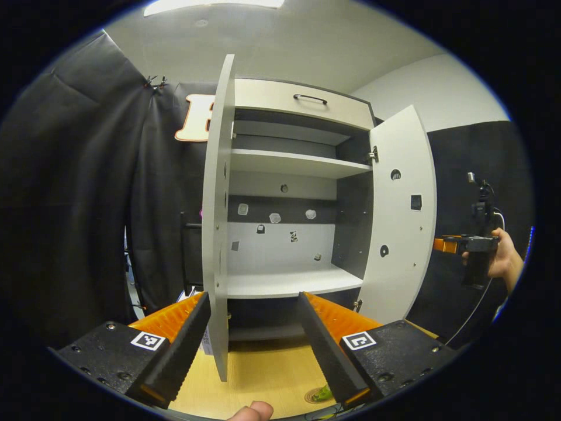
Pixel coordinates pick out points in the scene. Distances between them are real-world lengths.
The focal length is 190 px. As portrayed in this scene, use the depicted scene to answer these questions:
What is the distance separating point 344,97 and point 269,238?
27.00 inches

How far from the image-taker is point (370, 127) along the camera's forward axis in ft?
1.818

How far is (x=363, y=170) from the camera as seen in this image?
60.6 centimetres

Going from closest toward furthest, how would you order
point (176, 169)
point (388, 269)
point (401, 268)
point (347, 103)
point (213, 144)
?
point (213, 144) < point (401, 268) < point (388, 269) < point (347, 103) < point (176, 169)

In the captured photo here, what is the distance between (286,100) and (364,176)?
1.291ft

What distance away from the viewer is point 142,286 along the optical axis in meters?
0.643

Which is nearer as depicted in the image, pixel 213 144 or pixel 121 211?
pixel 213 144

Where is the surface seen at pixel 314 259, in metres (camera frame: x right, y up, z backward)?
(0.156, -0.249, -0.805)

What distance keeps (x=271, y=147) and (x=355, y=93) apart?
2.049 meters

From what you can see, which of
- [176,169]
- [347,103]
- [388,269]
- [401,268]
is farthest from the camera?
[176,169]

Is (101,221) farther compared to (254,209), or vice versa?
(254,209)

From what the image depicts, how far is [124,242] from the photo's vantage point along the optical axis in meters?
0.612

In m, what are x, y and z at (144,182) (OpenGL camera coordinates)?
(-0.589, 0.144, -0.654)

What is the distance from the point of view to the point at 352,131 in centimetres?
59.3

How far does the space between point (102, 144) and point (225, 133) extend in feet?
1.770

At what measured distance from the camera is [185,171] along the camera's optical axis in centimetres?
73.2

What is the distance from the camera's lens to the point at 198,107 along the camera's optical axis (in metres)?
0.700

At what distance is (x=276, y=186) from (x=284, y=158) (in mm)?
231

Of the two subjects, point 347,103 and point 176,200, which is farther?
point 176,200

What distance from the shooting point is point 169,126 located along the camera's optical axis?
26.69 inches

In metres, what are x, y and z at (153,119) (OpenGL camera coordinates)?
(-0.592, 0.513, -0.647)

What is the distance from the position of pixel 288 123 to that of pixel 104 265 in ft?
2.875

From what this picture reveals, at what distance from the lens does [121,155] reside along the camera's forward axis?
0.508 metres
